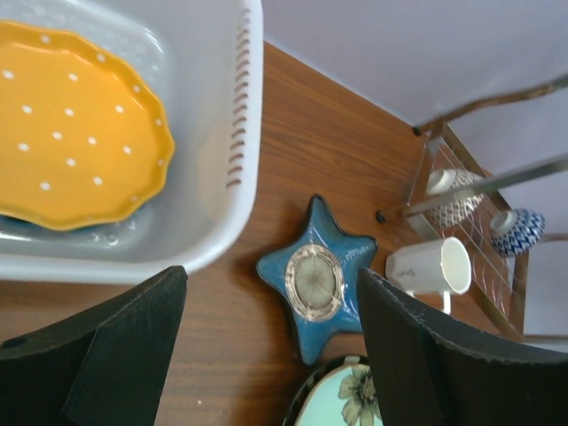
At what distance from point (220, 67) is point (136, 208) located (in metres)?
0.163

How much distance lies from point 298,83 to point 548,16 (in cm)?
37.4

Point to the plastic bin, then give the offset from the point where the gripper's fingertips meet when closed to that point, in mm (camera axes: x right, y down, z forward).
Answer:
(239, 133), offset (-36, -96, 154)

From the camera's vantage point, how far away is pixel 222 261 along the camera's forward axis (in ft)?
1.360

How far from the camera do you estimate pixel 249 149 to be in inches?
11.45

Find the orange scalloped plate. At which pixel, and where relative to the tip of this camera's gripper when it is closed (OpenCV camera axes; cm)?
[75,133], offset (-19.3, -10.2, 17.4)

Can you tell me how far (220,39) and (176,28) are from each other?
0.288 feet

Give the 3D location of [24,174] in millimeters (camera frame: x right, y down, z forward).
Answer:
(-224, -35, 288)

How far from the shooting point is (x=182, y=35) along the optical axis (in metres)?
0.403

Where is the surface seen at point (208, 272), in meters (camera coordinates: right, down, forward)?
(-0.095, 0.065, 0.401)

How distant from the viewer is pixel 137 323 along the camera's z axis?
0.323 feet

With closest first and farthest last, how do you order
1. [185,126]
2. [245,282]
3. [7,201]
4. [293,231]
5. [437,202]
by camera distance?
[7,201], [185,126], [245,282], [293,231], [437,202]

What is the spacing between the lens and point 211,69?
36.2 cm

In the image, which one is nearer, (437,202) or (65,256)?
(65,256)

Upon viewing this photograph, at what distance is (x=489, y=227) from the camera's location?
2.491 feet

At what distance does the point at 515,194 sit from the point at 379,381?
1.008 metres

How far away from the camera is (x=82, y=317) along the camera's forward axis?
9.0 centimetres

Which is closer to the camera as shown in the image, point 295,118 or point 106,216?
point 106,216

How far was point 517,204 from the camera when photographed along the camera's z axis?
3.036 ft
